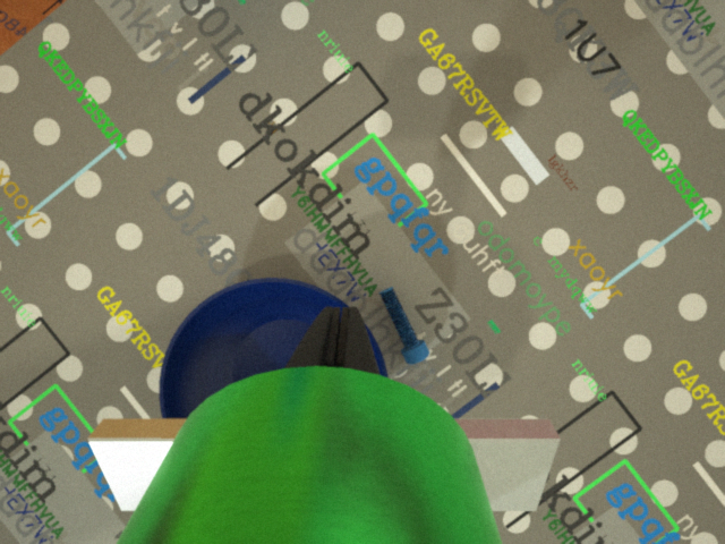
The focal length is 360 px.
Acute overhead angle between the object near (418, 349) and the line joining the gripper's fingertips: 64 deg
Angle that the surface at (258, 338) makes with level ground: 0 deg
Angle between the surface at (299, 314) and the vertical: 50 deg
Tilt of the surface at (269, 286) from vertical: 26 deg
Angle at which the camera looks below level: 88 deg
